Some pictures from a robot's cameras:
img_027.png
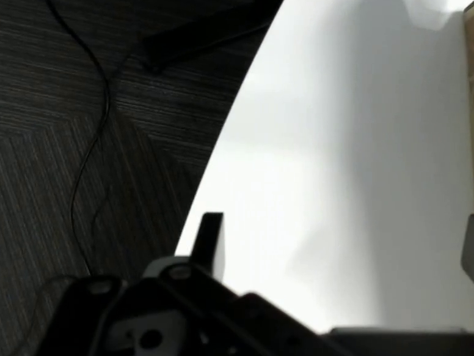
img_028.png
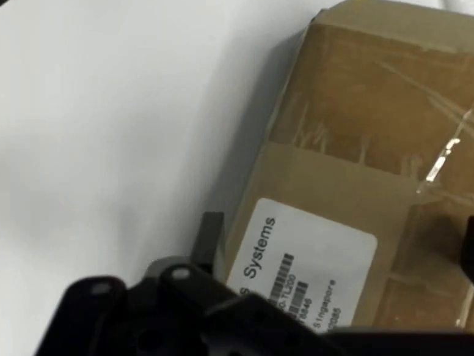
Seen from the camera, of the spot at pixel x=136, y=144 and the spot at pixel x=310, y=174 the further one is the spot at pixel x=136, y=144.
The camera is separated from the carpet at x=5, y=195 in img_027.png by 100.1 cm.
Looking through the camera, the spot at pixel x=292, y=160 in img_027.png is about 27.6 cm away.
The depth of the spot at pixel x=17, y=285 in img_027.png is 99.7 cm.
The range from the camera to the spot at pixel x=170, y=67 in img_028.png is 23.9 cm.
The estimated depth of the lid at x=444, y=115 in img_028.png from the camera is 16.9 cm.
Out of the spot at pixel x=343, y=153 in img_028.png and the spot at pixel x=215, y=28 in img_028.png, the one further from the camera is the spot at pixel x=215, y=28 in img_028.png.
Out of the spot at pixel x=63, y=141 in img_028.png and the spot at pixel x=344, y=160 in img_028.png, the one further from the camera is the spot at pixel x=63, y=141 in img_028.png.
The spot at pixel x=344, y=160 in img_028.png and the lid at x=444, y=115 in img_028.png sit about 4.1 cm from each other.
